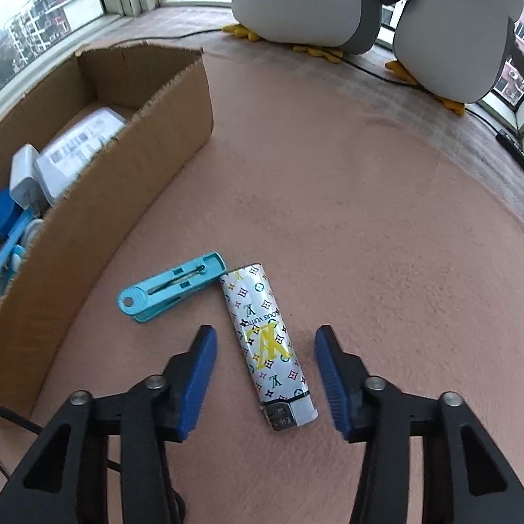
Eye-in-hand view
[request] If columns are counted from the image's right edge, is the patterned lighter's column number minus the teal clip's negative or positive?
[reply] negative
[request] Tapping the teal clip on its left side as the camera sees it: will that move the teal clip away from the patterned lighter?
[reply] no
